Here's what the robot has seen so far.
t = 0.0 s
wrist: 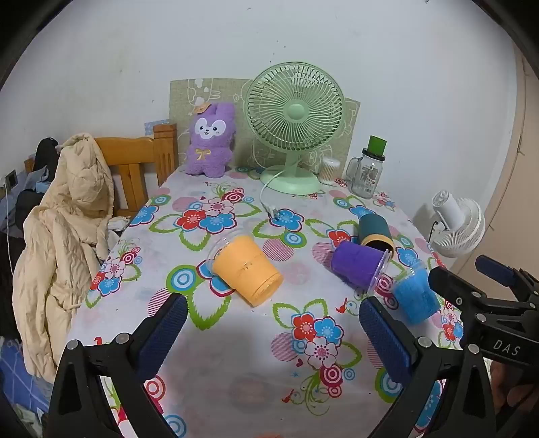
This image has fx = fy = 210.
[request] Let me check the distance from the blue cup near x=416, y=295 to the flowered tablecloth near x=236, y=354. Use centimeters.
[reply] 25.3 centimetres
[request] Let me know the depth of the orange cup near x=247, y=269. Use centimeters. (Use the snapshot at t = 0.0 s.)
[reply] 24.1 centimetres
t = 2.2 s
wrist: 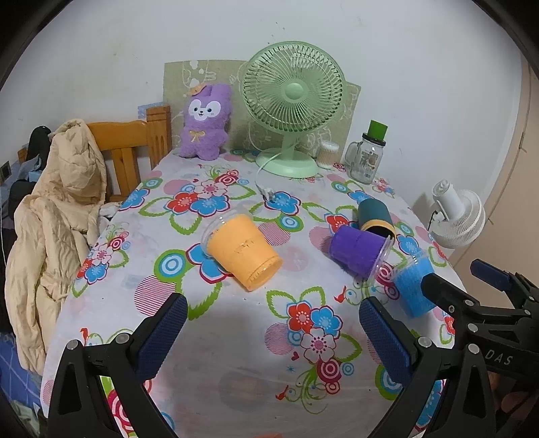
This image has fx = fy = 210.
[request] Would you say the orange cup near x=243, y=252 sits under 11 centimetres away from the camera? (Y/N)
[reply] N
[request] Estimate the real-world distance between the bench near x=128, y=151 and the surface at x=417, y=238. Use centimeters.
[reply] 86.9 centimetres
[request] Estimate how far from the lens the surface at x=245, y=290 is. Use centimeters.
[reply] 24.6 centimetres
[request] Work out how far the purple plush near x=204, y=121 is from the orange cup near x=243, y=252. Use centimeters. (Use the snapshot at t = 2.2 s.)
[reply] 41.3 centimetres
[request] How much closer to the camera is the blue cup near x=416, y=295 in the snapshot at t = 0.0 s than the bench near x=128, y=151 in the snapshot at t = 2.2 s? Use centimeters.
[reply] 29.0 centimetres
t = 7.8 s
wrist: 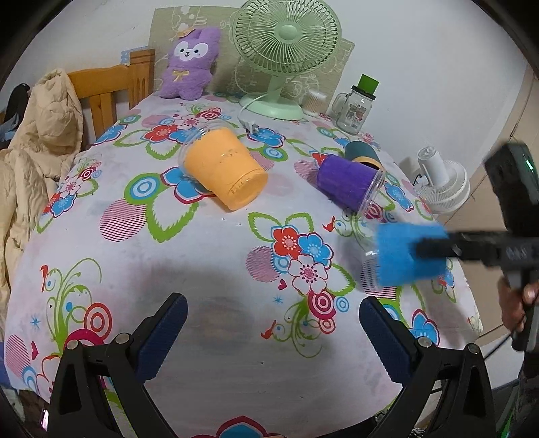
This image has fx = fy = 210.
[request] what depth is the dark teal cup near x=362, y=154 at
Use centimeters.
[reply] 30.2 centimetres
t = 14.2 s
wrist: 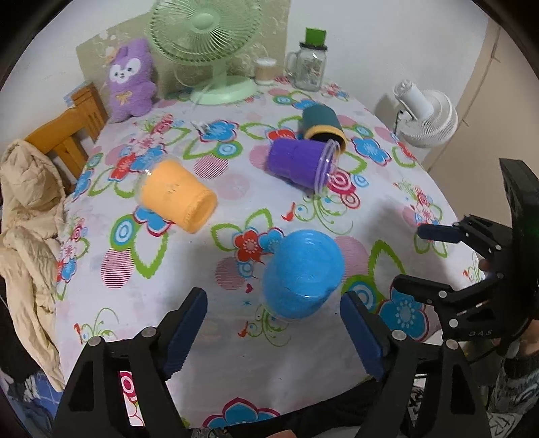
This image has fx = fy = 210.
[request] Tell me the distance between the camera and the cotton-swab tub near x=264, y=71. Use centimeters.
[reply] 42.6 centimetres
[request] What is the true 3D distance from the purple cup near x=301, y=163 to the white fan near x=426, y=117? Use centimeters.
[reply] 71.0 centimetres
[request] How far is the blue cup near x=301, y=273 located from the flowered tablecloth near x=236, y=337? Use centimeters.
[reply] 10.8 centimetres
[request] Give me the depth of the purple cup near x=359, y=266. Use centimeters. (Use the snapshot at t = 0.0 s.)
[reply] 27.0 centimetres
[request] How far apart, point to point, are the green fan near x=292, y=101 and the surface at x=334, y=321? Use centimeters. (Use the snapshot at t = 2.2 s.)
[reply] 38.6 centimetres
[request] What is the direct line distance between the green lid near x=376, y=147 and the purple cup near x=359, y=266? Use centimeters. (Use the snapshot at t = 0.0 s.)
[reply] 40.8 centimetres
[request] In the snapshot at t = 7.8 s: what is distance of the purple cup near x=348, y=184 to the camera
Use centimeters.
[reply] 23.8 centimetres
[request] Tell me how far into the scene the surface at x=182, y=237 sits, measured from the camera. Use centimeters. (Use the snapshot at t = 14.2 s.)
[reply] 23.6 centimetres
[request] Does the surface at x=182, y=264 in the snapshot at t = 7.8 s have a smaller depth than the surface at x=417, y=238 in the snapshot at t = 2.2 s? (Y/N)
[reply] Y
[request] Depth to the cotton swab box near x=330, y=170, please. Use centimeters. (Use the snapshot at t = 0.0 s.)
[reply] 59.1 centimetres
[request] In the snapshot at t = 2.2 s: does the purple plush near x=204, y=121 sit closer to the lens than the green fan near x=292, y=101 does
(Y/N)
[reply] N
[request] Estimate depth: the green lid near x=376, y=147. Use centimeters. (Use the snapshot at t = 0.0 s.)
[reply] 49.3 centimetres
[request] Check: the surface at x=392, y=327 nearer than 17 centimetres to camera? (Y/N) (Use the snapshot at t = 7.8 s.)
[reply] Y
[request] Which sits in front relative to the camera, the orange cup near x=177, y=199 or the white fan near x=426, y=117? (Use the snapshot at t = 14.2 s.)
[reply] The orange cup
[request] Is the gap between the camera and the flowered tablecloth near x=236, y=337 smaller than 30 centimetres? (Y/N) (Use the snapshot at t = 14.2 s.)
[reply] Y
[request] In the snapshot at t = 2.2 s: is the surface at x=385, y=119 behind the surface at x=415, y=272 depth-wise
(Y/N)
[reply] Y
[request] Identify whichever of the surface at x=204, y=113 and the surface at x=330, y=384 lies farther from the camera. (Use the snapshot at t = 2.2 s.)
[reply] The surface at x=204, y=113
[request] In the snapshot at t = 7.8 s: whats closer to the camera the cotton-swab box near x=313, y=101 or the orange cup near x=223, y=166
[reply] The orange cup
